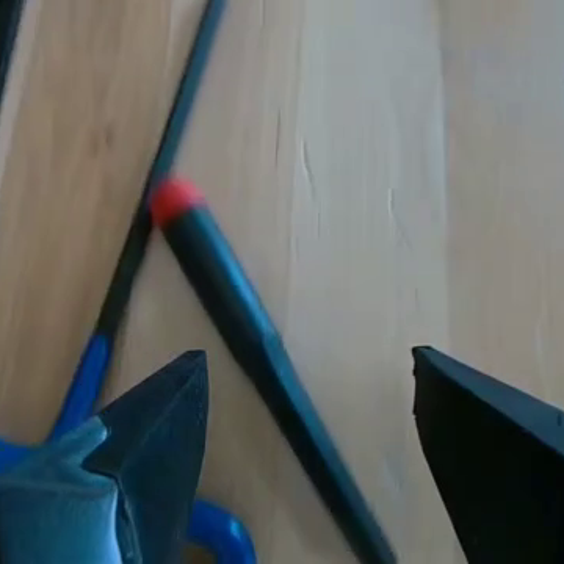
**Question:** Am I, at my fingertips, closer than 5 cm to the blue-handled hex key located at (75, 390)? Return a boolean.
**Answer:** false

